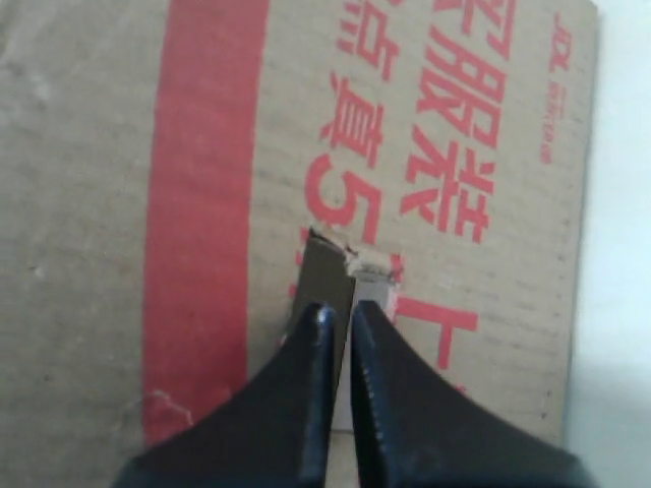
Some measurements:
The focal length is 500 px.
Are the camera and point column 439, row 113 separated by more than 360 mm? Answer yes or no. no
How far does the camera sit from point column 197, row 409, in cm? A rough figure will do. 11 cm
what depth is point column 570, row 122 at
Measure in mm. 184 mm
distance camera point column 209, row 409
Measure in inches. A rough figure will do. 4 in
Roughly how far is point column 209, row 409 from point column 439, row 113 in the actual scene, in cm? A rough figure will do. 10 cm
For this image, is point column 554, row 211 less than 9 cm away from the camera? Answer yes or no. no
